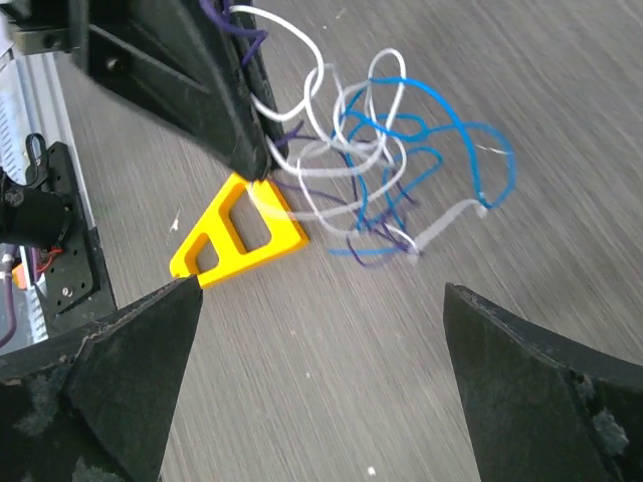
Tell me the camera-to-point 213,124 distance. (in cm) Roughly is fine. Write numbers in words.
Seventeen centimetres
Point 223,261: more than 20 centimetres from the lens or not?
Yep
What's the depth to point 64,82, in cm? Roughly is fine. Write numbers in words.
Fifty-five centimetres
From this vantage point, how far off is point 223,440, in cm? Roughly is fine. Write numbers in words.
Thirty-six centimetres
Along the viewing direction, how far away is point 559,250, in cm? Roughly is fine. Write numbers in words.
Twenty-seven centimetres
